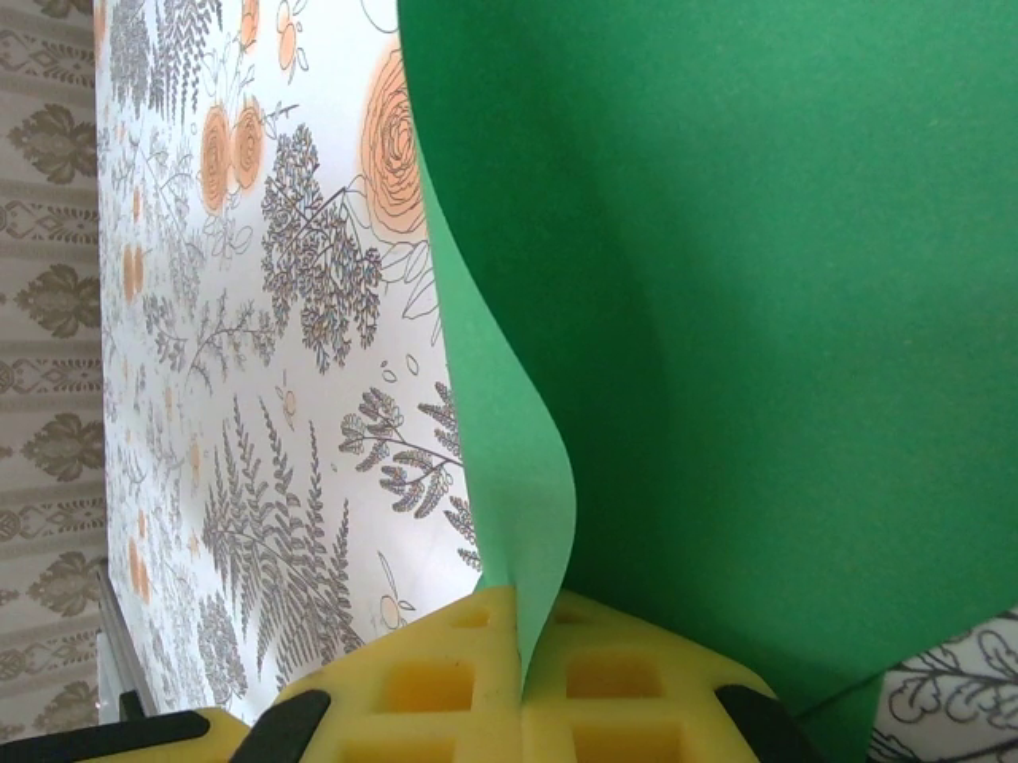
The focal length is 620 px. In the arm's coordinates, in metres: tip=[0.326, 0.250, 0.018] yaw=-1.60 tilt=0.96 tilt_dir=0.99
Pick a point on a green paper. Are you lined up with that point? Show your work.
Green paper: pixel (734, 213)
Where the gripper would land if it went straight down: (549, 608)
Offset right in the picture ≈ 0.034 m
Offset up in the picture ≈ 0.053 m
Picture right, in the arm's axes = (cos(yaw), sin(yaw)) = (cos(-1.60), sin(-1.60)) = (-0.029, -1.000)
Picture up, in the arm's axes = (-sin(yaw), cos(yaw)) = (1.000, -0.029)
Move = offset right · picture right + offset up · picture up = 0.034 · (-0.029, -1.000) + 0.053 · (1.000, -0.029) = (0.052, -0.036) m
Target = tip + move = (0.326, 0.250) + (0.052, -0.036) = (0.378, 0.214) m
Distance to move = √(0.052² + (-0.036)²) = 0.063 m
Lined up (within 0.02 m)? 0.063 ≥ 0.02, so no
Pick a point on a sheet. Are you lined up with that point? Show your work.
Sheet: pixel (288, 496)
Where the gripper would land if it went straight down: (549, 608)
Offset right in the picture ≈ -0.118 m
Offset up in the picture ≈ 0.003 m
Picture right, in the arm's axes = (cos(yaw), sin(yaw)) = (cos(-1.60), sin(-1.60)) = (-0.029, -1.000)
Picture up, in the arm's axes = (-sin(yaw), cos(yaw)) = (1.000, -0.029)
Move = offset right · picture right + offset up · picture up = -0.118 · (-0.029, -1.000) + 0.003 · (1.000, -0.029) = (0.006, 0.118) m
Target = tip + move = (0.326, 0.250) + (0.006, 0.118) = (0.332, 0.368) m
Distance to move = √(0.006² + 0.118²) = 0.118 m
Lined up (within 0.02 m)? 0.118 ≥ 0.02, so no
